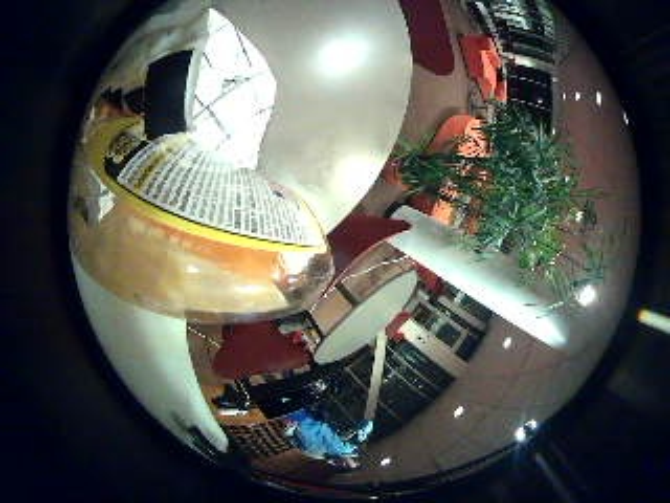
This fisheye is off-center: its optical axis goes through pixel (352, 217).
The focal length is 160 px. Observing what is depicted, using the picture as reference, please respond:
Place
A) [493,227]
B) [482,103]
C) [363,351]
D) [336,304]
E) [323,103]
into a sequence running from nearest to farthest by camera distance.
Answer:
[323,103]
[493,227]
[336,304]
[482,103]
[363,351]

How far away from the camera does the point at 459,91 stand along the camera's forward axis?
2141 mm

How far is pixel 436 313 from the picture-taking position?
4374 mm

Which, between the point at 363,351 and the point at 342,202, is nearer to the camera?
the point at 342,202

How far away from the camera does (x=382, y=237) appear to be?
22.39 inches

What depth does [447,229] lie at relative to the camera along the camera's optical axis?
1.413 metres

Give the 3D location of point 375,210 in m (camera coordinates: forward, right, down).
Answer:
(1.734, 0.211, 0.024)

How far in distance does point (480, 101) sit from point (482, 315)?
658.2 cm

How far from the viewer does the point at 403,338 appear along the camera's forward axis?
4321 millimetres

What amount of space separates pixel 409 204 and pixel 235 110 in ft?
6.917

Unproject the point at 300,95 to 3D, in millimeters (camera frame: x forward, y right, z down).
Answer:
(229, -98, -196)

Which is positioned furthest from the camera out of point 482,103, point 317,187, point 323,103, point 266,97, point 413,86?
point 482,103

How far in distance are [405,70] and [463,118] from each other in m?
2.521

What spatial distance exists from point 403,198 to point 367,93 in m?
1.786

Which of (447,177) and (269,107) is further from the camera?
(447,177)

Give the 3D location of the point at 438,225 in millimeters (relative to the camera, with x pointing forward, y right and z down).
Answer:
(1486, 828, 172)

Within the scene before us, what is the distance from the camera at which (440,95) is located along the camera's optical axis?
1802 millimetres

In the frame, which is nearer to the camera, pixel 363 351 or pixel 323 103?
pixel 323 103

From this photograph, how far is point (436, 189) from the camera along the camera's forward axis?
3.695ft

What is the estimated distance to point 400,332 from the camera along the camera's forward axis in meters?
4.282

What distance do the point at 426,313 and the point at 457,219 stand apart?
3958 millimetres

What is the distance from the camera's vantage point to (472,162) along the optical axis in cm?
92.4

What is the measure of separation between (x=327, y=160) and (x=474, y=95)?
4.386 metres
